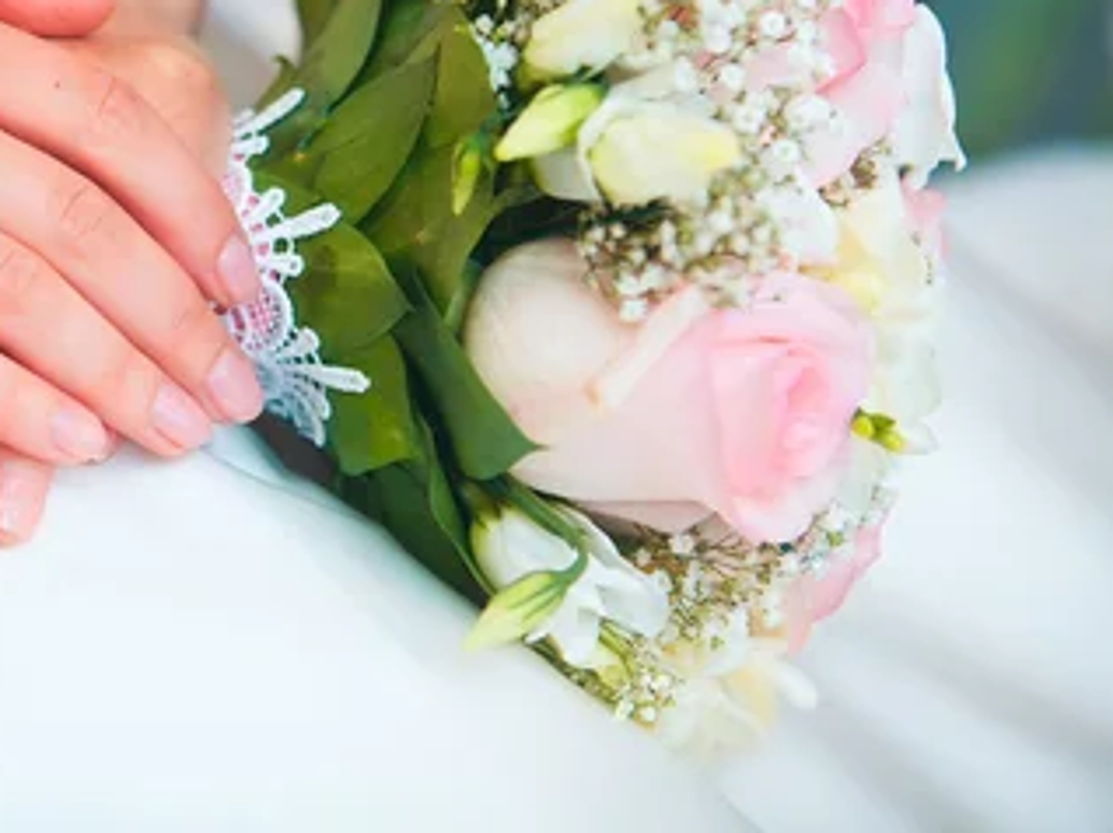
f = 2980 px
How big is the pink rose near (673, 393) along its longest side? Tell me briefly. Probably 7.3 cm.
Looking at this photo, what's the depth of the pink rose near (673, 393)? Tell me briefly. Looks like 55.6 cm.
